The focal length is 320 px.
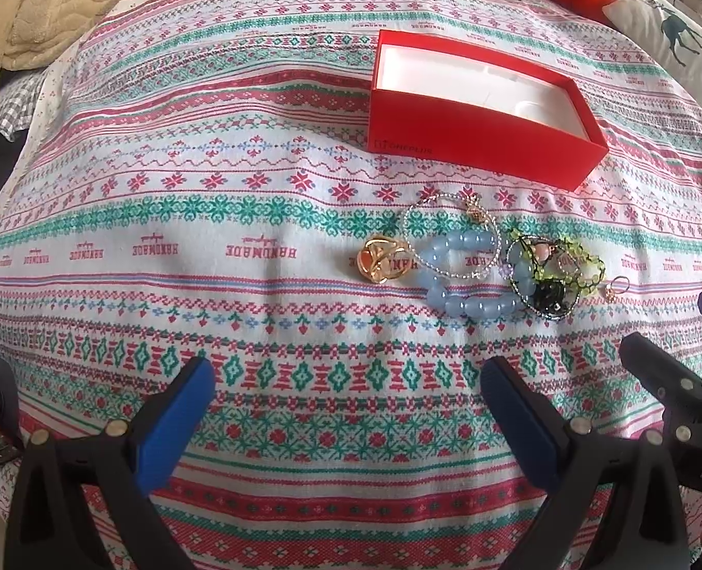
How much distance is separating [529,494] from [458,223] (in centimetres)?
16.9

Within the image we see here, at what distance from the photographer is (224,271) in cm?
16.9

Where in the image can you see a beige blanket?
(45, 3)

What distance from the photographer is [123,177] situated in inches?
6.87

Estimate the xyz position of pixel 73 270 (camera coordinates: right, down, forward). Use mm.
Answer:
(-202, -8, 165)

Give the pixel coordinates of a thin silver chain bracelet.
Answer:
(449, 233)

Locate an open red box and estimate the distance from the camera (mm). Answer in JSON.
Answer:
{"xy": [483, 96], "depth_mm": 195}

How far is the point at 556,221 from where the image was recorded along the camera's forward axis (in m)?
0.192

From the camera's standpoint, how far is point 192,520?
0.360 feet

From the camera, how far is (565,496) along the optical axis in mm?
42

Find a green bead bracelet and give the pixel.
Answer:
(578,268)

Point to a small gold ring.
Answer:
(614, 288)

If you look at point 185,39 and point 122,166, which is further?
point 185,39

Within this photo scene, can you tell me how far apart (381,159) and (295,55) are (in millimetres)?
146

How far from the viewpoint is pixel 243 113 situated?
20.7 cm

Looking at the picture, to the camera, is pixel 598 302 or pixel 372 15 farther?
pixel 372 15

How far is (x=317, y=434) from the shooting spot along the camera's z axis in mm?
131

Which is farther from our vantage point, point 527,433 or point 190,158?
point 190,158

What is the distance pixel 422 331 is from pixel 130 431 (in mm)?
142

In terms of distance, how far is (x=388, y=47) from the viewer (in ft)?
0.660

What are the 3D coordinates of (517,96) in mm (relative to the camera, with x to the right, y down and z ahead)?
(137, -151, 198)

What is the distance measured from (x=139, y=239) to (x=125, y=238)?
0.043 ft

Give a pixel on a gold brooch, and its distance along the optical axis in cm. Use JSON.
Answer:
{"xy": [384, 262], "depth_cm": 18.0}
